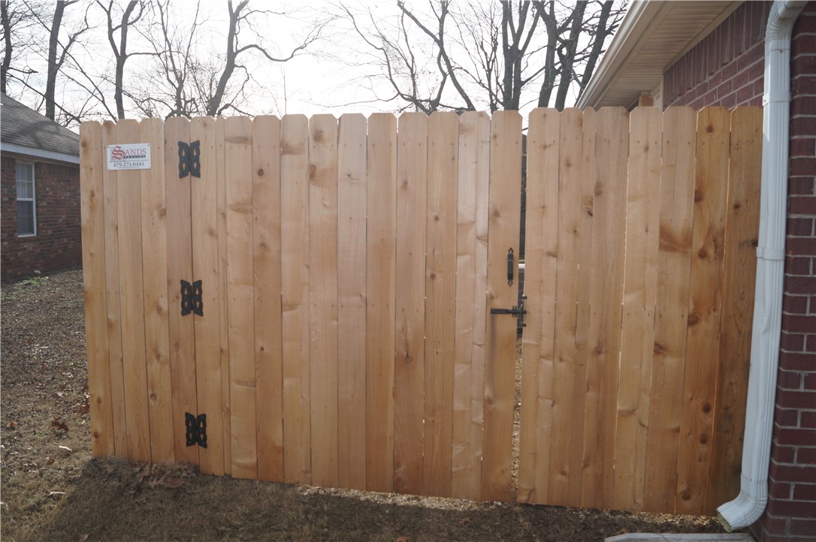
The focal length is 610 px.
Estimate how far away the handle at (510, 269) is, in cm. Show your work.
Endpoints: (510, 248), (510, 285)
Physical span ≈ 17.0 cm
Span in the image = 285 − 248 = 37 px
Distance = focal length × physical span ÷ span in the image = 610 × 17.0 ÷ 37 = 280.3 cm
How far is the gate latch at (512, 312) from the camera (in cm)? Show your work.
Endpoints: (490, 311), (527, 311)
Physical span ≈ 16.7 cm
Span in the image = 527 − 490 = 37 px
Distance = focal length × physical span ÷ span in the image = 610 × 16.7 ÷ 37 = 275.3 cm
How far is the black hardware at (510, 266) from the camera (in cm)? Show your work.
Endpoints: (510, 247), (510, 285)
Physical span ≈ 17.0 cm
Span in the image = 285 − 247 = 38 px
Distance = focal length × physical span ÷ span in the image = 610 × 17.0 ÷ 38 = 272.9 cm
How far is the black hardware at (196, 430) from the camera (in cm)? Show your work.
Endpoints: (201, 413), (202, 447)
Physical span ≈ 17.5 cm
Span in the image = √((202 − 201)² + (447 − 413)²) = 34 px
Distance = focal length × physical span ÷ span in the image = 610 × 17.5 ÷ 34 = 314.0 cm
